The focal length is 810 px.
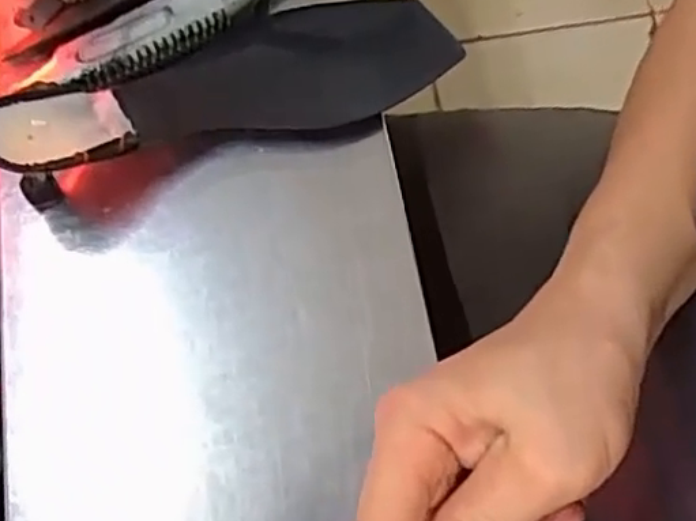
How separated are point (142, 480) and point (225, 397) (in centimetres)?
5.0

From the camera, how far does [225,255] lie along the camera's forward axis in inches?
15.28

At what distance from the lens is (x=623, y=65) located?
1.467m

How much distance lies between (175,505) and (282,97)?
20.1 cm

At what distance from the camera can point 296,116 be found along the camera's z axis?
401 millimetres

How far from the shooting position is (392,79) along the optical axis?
1.365 ft

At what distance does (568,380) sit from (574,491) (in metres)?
0.032

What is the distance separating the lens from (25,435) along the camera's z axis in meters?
0.350

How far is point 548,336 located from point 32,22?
329mm

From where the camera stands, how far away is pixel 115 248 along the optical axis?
39.1 cm

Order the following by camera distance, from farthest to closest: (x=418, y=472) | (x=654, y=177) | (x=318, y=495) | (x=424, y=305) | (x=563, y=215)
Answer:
(x=563, y=215) → (x=424, y=305) → (x=318, y=495) → (x=654, y=177) → (x=418, y=472)

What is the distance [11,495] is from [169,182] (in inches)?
6.41

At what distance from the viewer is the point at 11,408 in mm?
356

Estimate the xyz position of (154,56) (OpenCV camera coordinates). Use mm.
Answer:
(-99, -104, 411)

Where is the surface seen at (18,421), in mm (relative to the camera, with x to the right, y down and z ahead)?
(-146, 71, 352)

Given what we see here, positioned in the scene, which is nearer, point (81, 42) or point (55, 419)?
point (55, 419)

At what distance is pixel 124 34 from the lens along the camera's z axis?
0.410m

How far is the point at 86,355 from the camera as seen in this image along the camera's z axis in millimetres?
367

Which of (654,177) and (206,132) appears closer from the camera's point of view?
(654,177)

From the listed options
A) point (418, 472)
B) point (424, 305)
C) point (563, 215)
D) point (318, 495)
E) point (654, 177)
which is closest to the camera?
point (418, 472)

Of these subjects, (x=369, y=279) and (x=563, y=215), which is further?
(x=563, y=215)

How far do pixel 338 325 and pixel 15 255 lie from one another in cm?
15.9

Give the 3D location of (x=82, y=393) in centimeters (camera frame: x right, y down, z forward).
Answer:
(-11.9, 6.0, 35.9)
